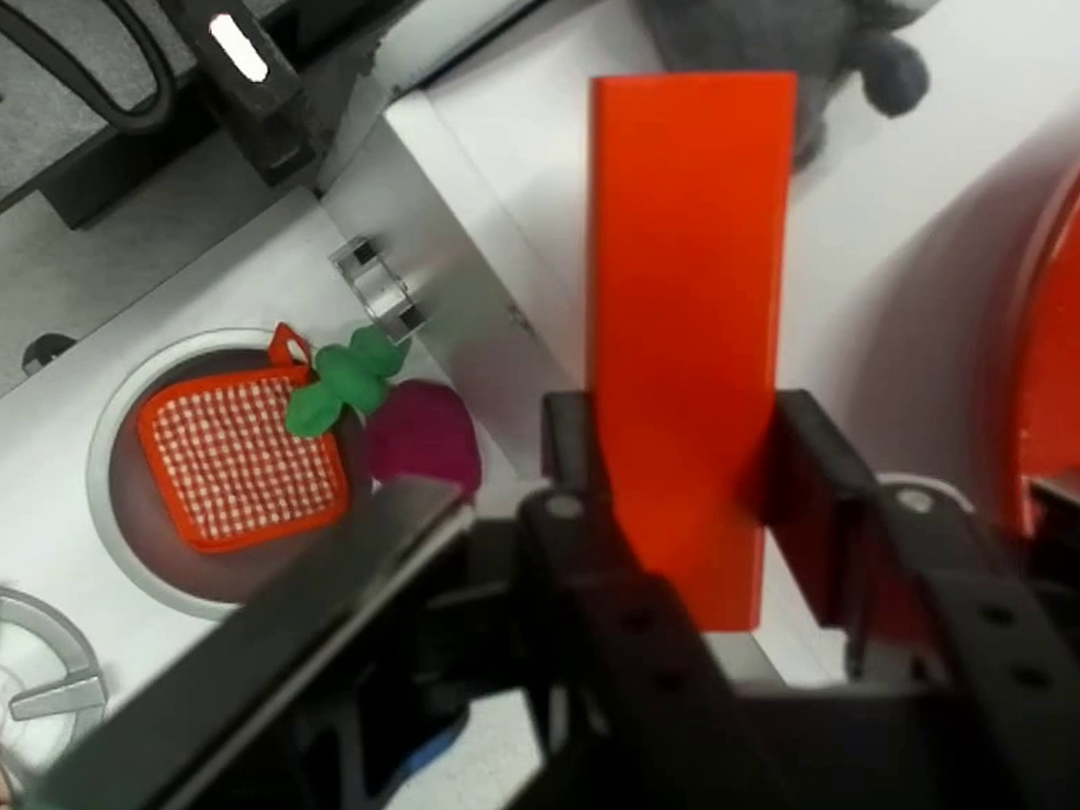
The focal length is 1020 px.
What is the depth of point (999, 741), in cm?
8.1
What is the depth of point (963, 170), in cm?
21.3
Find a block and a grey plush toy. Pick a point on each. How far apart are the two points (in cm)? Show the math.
Block: pixel (691, 272), depth ~ 15.3 cm
Grey plush toy: pixel (746, 7), depth ~ 16.5 cm
Difference across the image ~ 4.5 cm
Depth difference = 16.5 - 15.3 = 1.2 cm
Total distance = sqrt(difference across the image**2 + depth difference**2) = sqrt(4.5**2 + 1.2**2) = 4.7 cm
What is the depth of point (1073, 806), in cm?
7.4
